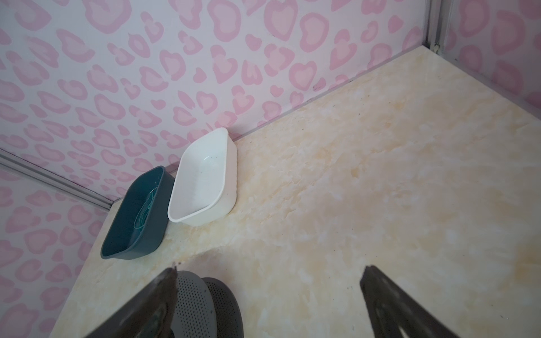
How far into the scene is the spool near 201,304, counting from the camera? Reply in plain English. Looking through the camera, the spool near 201,304 is about 27.2 cm away.
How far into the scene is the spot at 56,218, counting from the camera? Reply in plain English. Looking through the camera, the spot at 56,218 is about 66.2 cm away.
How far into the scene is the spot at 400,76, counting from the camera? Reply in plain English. Looking through the camera, the spot at 400,76 is about 41.2 cm away.
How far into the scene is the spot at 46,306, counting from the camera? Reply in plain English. Looking through the camera, the spot at 46,306 is about 57.9 cm away.
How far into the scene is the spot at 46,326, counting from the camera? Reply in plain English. Looking through the camera, the spot at 46,326 is about 56.8 cm away.
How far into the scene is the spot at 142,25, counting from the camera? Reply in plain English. Looking through the camera, the spot at 142,25 is about 39.9 cm away.
